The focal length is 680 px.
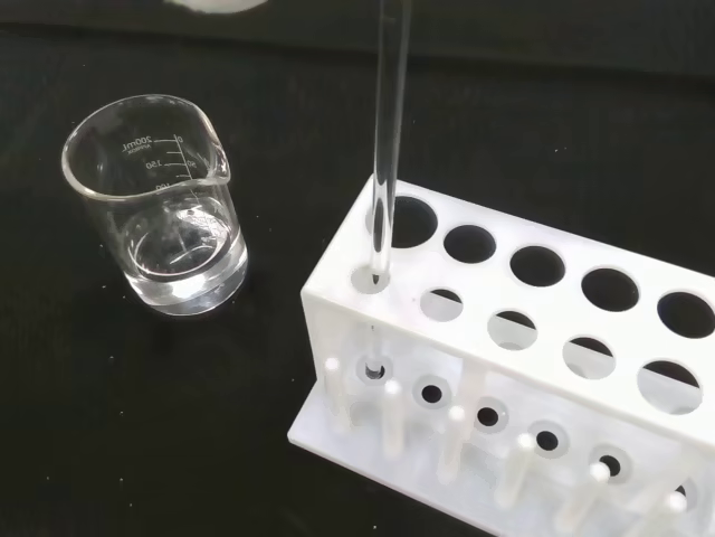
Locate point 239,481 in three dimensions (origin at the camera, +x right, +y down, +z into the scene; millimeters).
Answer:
(-56, 98, 316)

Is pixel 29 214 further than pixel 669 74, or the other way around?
pixel 669 74

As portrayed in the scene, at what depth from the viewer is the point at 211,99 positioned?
1.526ft

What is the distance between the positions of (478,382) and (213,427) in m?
0.137

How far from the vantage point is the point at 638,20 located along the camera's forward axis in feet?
1.622

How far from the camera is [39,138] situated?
44.9cm

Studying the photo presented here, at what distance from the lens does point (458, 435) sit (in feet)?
0.895

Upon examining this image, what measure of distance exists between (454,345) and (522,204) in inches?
6.82

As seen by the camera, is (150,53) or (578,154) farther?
(150,53)

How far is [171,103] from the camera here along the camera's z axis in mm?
325

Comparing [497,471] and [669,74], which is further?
[669,74]

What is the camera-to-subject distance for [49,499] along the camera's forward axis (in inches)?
12.42

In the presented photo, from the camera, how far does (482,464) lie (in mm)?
310

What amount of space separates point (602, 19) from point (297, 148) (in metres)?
0.245

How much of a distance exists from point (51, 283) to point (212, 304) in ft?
0.313

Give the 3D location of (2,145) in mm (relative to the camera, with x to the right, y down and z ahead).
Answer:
(-232, -80, 446)

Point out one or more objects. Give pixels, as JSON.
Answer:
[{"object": "glass beaker", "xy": [156, 201]}, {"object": "white test tube rack", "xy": [525, 326]}, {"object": "clear glass rod", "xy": [388, 134]}]

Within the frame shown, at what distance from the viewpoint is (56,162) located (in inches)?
17.17
